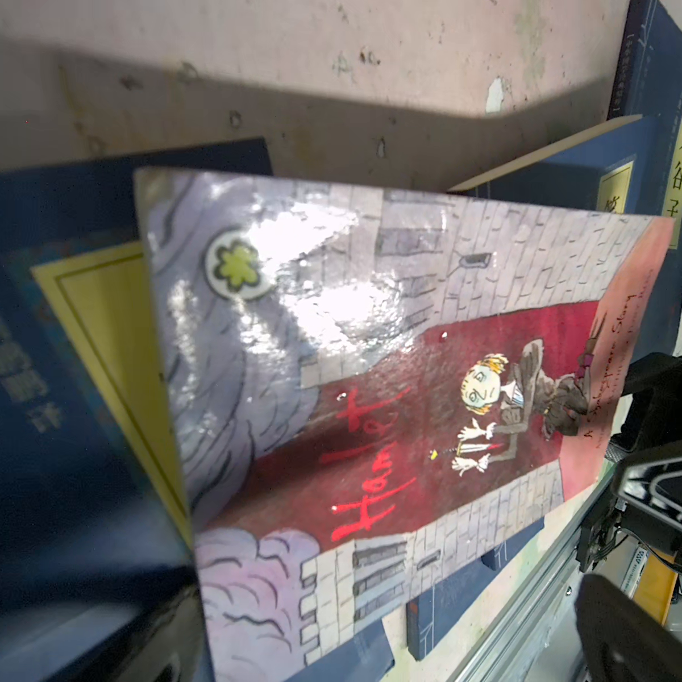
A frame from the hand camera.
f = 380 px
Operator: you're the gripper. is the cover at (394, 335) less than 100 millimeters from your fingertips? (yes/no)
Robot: yes
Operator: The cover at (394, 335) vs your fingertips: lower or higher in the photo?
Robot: higher
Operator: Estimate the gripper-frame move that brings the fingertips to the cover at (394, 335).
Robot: 1 millimeter right / 51 millimeters up / 25 millimeters forward
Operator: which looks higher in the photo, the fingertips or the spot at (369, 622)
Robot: the fingertips
